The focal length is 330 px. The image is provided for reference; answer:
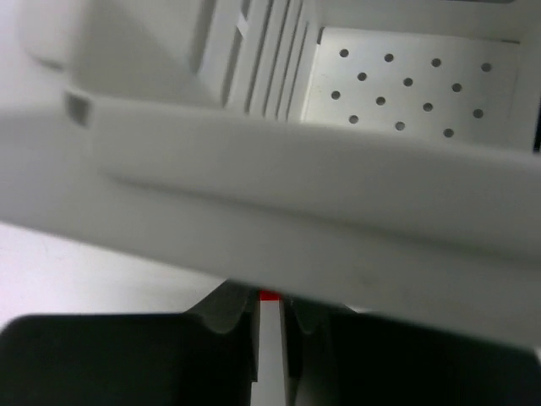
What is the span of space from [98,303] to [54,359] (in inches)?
6.11

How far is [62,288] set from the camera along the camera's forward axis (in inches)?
6.71

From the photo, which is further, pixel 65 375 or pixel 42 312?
pixel 42 312

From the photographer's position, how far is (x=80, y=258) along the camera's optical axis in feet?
0.558

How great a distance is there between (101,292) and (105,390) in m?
0.158

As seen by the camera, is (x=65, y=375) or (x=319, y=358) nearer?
(x=65, y=375)

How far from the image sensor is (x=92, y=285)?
168mm

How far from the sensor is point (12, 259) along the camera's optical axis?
6.99 inches

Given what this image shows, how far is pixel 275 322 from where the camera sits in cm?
14.9

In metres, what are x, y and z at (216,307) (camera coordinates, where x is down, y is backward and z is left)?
(0.025, -0.083, 0.015)

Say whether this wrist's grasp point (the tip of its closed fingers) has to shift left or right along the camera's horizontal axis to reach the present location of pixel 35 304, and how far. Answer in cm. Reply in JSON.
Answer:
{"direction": "left", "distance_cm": 12.4}

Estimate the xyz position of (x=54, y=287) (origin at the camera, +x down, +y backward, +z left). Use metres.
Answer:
(0.042, -0.171, 0.116)

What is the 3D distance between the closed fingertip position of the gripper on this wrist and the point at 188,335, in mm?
109

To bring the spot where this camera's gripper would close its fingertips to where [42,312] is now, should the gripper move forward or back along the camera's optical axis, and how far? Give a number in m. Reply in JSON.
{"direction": "forward", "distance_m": 0.022}

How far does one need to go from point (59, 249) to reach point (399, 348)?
0.189 metres

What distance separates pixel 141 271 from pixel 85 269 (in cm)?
3.2

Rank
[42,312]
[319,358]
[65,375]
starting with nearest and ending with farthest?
[65,375]
[319,358]
[42,312]

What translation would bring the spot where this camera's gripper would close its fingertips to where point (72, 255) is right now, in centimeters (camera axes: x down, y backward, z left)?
(0.3, -2.2, 10.3)

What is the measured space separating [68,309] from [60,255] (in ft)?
0.092

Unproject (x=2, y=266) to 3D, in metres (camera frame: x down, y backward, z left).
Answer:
(0.032, -0.178, 0.148)

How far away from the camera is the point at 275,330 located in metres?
0.149

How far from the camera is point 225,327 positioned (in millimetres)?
64

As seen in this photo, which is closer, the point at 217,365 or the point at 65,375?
the point at 65,375

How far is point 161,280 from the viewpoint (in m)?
0.161

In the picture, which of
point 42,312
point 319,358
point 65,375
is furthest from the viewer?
point 42,312

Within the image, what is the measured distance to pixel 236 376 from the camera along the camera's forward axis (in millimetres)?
76
